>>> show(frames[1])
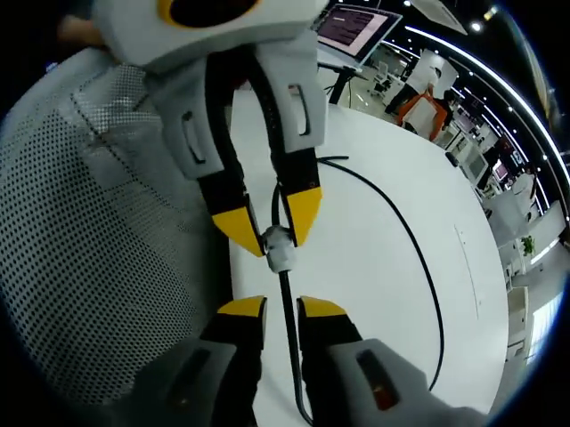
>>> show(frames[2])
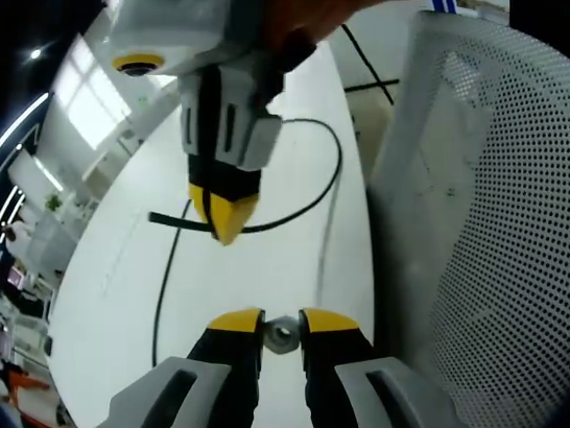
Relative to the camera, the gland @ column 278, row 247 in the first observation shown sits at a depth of 124 millimetres.
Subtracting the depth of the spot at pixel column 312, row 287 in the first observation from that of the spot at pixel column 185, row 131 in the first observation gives -136 millimetres.
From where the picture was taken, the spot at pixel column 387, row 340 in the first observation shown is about 188 millimetres away.
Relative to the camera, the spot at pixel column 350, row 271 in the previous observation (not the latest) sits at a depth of 231 millimetres.
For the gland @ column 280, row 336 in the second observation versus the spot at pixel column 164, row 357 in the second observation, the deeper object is the spot at pixel column 164, row 357 in the second observation.
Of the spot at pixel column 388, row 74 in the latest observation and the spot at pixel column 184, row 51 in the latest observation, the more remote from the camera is the spot at pixel column 388, row 74 in the latest observation.
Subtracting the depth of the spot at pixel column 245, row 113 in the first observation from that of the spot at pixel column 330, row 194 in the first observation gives -64 millimetres.
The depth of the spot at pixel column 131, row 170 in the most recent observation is 842 millimetres.
